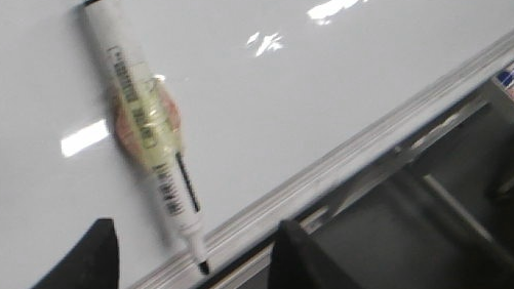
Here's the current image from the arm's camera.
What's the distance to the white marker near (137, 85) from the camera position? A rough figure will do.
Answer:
9 in
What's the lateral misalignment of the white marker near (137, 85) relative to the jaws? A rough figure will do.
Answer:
left 1 in
